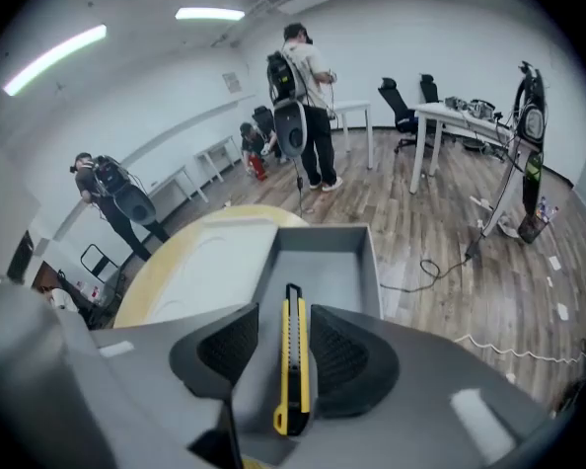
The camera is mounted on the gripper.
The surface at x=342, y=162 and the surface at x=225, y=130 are 2.8 m apart.
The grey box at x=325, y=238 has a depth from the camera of 0.2 m.
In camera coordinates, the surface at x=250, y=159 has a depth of 1.9 m.
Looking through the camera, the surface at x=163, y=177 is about 2.1 m away.
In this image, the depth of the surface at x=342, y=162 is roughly 1.8 m.
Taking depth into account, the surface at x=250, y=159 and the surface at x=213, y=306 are 2.2 m apart.
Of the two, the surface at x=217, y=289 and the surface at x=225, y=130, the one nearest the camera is the surface at x=217, y=289.
